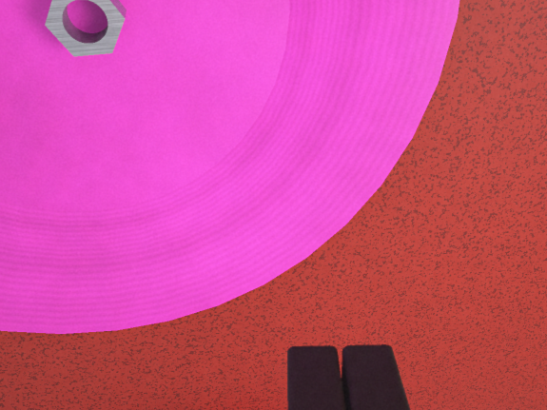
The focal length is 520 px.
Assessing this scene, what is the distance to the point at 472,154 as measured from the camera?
0.722 ft

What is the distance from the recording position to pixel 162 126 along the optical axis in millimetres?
184

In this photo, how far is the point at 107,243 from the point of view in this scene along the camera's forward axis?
202mm

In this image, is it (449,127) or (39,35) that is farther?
(449,127)

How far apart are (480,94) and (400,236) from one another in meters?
0.072

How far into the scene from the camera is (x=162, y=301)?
215 mm

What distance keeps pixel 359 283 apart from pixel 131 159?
0.125 meters

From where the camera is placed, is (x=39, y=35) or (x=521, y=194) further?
(x=521, y=194)

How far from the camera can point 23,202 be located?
0.190 m

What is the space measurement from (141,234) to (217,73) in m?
0.070

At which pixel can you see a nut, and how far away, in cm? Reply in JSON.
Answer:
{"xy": [74, 34], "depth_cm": 15.5}

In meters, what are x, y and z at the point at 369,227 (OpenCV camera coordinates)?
(0.043, 0.010, 0.233)

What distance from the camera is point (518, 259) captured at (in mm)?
263

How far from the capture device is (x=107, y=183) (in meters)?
0.192

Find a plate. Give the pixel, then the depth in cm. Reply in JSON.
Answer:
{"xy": [187, 138], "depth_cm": 18.8}

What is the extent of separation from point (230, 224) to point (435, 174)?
0.091 m

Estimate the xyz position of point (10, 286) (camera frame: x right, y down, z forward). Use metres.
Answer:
(-0.100, 0.031, 0.200)

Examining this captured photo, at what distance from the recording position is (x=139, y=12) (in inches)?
6.34
